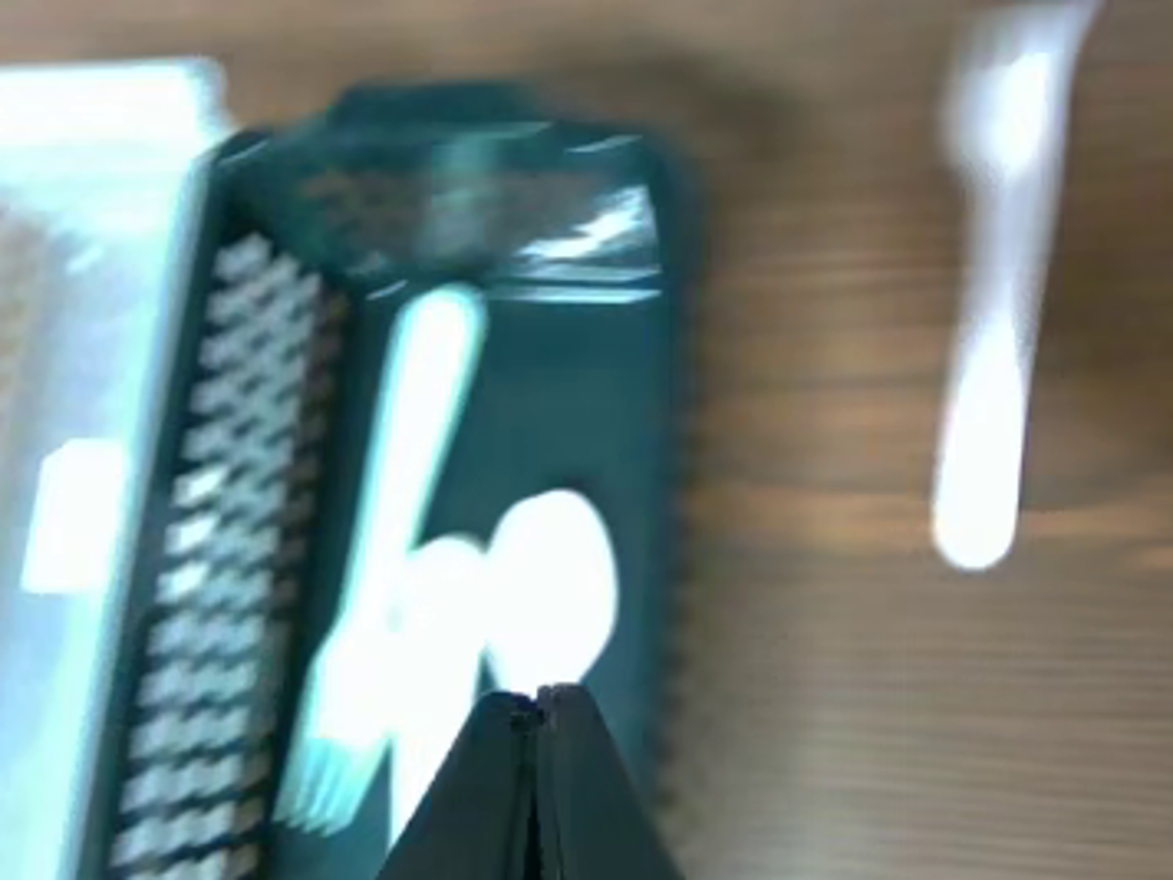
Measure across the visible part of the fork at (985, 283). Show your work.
Real size ≈ 16.4 cm
Opposite edges: (942, 552), (1030, 5)
Apparent size = √((1030 - 942)² + (552 - 5)²) = 554 px
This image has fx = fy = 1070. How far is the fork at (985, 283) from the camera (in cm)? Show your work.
Distance from the camera = focal length · real size / apparent size = 1070 · 16.4 / 554 = 31.7 cm
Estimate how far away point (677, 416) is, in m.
0.311
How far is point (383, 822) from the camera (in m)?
0.294
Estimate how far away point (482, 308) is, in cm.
33.0
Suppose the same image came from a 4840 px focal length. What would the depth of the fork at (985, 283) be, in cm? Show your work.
Distance from the camera = focal length · real size / apparent size = 4840 · 16.4 / 554 = 143.3 cm
